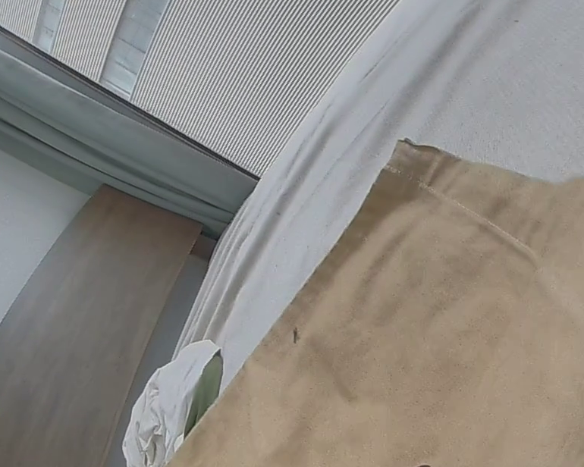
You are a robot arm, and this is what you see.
**Question:** Find the distance between the spot at (431, 314) and the camera. No need to be exact.
**Answer:** 5 inches

**Question:** Report the point-to-point distance between the spot at (479, 41) and the spot at (437, 230). No need to be exact.
**Answer:** 7 inches

**Question:** hey which is further back, the spot at (249, 330) or the spot at (179, 318)
**Answer:** the spot at (179, 318)

**Question:** What's the 3D distance the spot at (249, 330) to the spot at (431, 314)? No need to be exact.
**Answer:** 12 inches

**Question:** Camera-to-spot at (107, 112) range? No need to be exact.
**Answer:** 49 inches

